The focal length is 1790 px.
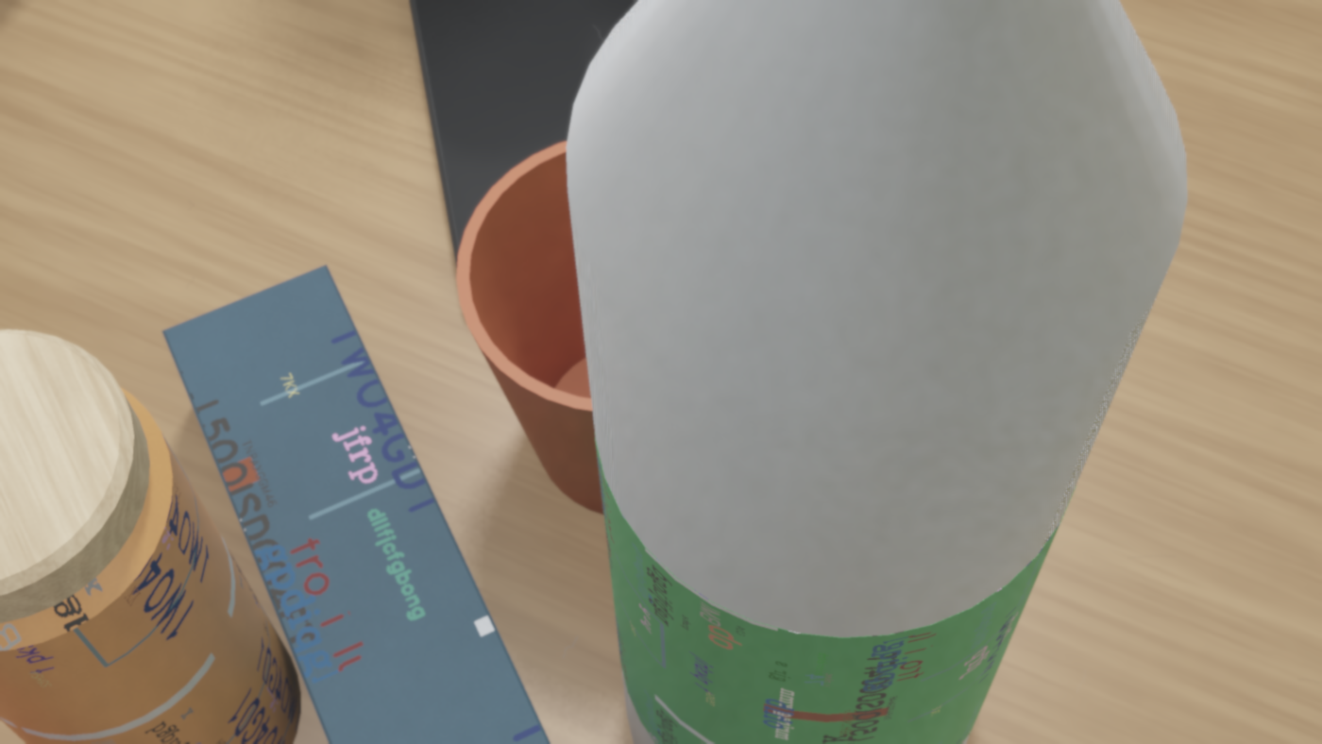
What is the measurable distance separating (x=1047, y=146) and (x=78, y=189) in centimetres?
39.2

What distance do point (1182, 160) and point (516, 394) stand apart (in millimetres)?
203

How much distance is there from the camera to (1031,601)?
0.468m

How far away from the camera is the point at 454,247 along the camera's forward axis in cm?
51.7

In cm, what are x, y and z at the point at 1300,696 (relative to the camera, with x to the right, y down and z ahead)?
(16.3, 8.3, 45.4)

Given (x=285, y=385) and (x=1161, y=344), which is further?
(x=1161, y=344)

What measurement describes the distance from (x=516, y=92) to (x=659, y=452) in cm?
29.3

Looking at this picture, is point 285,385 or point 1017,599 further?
point 285,385

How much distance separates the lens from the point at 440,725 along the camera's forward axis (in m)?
0.415

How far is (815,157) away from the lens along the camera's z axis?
0.703 feet

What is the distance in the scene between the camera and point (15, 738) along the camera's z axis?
0.455 m

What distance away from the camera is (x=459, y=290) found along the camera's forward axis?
41.9 centimetres

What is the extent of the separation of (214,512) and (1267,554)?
0.282 meters

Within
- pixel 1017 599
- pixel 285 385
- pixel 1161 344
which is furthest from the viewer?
pixel 1161 344

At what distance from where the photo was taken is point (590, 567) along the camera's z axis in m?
0.475

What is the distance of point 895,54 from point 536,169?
0.240 m

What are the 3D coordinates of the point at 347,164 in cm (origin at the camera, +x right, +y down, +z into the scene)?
(-9.5, -6.3, 54.1)

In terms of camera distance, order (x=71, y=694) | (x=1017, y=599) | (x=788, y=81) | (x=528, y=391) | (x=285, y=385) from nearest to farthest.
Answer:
1. (x=788, y=81)
2. (x=1017, y=599)
3. (x=71, y=694)
4. (x=528, y=391)
5. (x=285, y=385)

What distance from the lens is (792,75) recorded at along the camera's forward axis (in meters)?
0.211

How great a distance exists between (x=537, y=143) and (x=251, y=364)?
0.119 meters

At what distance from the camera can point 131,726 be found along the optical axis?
37.2 centimetres

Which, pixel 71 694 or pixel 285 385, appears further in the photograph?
pixel 285 385

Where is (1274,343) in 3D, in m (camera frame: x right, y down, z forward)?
(0.173, -0.008, 0.504)
